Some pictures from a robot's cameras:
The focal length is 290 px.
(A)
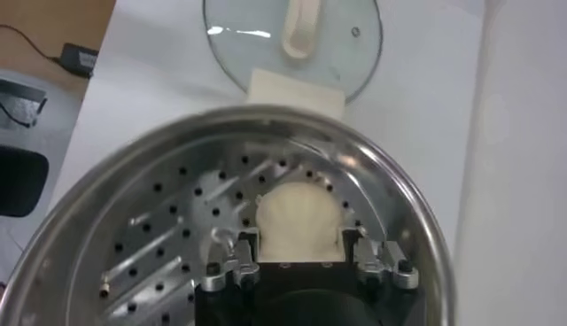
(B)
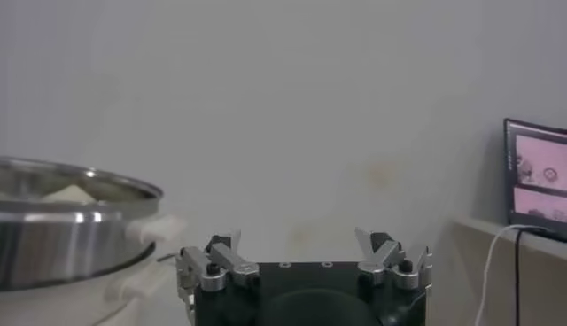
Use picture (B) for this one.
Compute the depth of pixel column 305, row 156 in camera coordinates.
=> 0.728m
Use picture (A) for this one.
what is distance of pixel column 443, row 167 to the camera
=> 0.490m
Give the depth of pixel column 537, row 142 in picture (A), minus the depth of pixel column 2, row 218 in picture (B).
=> 0.218m
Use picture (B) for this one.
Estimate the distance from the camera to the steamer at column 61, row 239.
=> 0.254m
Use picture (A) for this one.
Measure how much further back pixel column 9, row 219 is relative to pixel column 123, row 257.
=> 0.511m
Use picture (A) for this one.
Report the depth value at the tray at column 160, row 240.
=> 0.241m
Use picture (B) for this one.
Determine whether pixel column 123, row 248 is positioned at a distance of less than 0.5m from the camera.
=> yes
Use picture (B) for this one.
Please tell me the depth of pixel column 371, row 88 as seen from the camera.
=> 0.719m
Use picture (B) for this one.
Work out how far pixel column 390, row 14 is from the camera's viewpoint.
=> 0.715m
